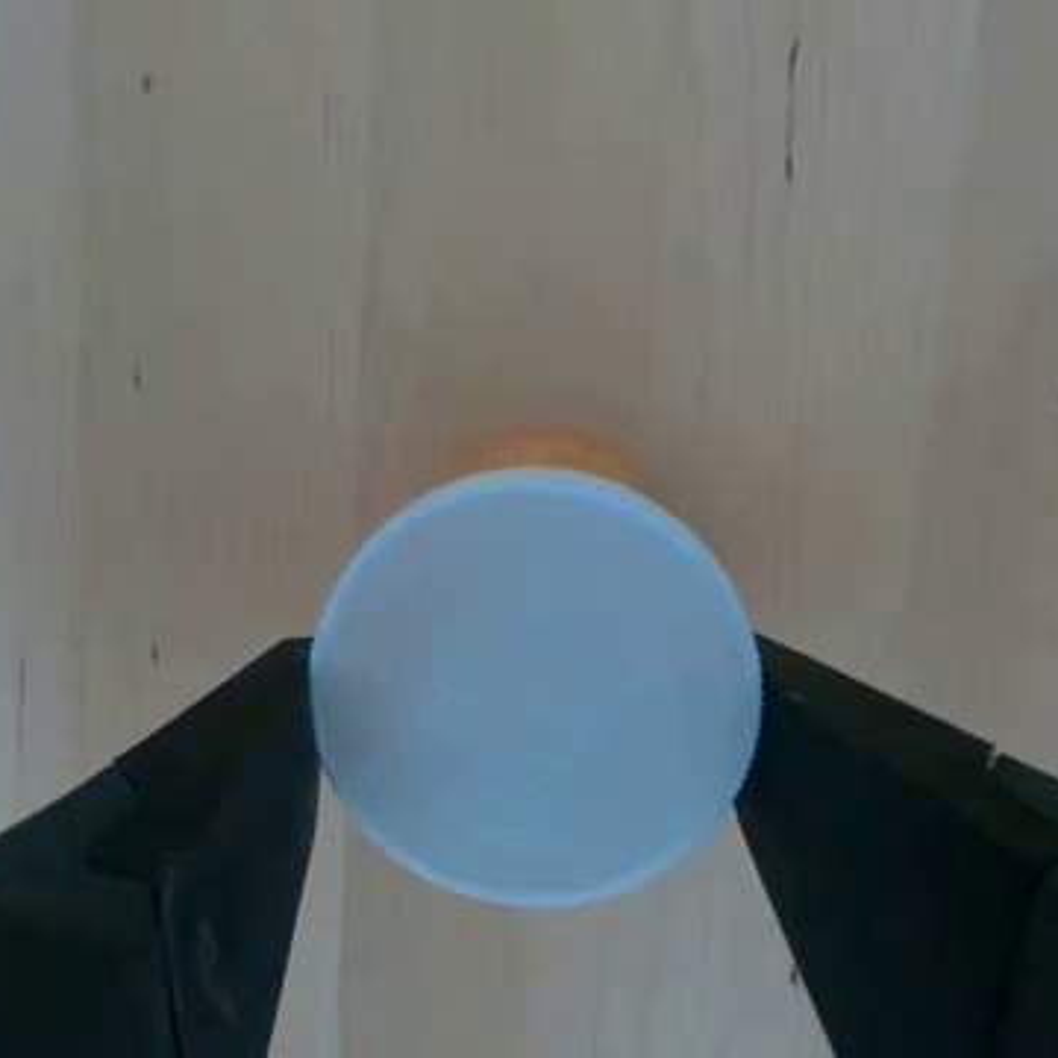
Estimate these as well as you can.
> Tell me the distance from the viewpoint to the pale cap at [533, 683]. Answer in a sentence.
The camera is 9.0 cm from the pale cap at [533, 683].
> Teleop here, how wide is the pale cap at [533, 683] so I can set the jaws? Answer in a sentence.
I'd estimate 4.3 cm.
